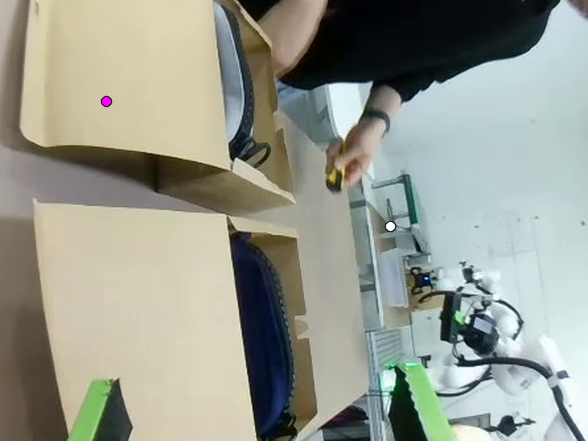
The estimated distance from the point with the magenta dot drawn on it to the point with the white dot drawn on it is 2.254 m.
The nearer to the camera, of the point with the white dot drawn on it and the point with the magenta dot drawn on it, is the point with the magenta dot drawn on it.
